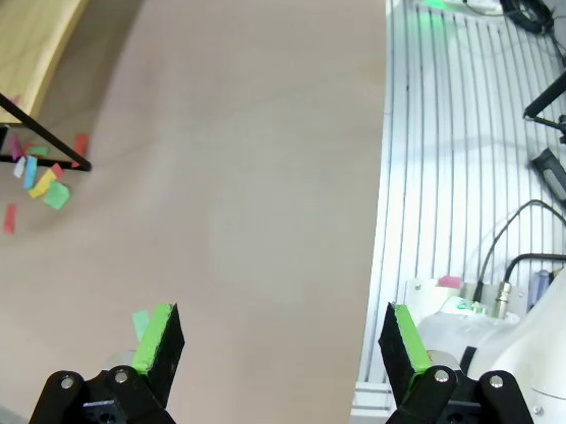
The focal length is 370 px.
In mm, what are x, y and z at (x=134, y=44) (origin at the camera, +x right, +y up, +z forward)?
(-237, 270, 519)

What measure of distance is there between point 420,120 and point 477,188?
16.7 centimetres

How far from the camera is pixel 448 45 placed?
0.687 meters

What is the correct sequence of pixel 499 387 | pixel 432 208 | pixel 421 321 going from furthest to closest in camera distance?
pixel 432 208, pixel 421 321, pixel 499 387

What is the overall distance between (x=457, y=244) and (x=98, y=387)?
0.620 meters

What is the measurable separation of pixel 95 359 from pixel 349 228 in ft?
1.237

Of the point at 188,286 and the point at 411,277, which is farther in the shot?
the point at 411,277

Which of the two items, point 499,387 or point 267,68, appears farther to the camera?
point 267,68

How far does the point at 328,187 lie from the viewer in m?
0.469

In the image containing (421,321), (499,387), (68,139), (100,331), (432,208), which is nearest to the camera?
(499,387)

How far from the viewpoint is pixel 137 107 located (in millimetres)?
494

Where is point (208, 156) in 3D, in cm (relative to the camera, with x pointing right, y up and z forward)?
(-9.8, 7.4, 47.7)

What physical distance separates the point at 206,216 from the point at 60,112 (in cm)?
30.3

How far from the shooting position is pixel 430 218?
60.8cm

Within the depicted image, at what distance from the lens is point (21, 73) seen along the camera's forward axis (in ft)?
1.083

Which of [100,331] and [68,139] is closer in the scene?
[100,331]

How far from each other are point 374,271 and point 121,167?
0.422m

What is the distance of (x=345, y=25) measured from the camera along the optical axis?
523mm

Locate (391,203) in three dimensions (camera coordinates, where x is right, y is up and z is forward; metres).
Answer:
(0.186, 0.014, 0.616)

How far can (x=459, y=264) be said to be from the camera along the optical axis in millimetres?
588

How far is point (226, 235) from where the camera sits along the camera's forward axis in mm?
456

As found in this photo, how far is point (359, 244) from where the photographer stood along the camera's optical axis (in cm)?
45.4

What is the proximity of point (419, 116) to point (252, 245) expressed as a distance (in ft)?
1.377
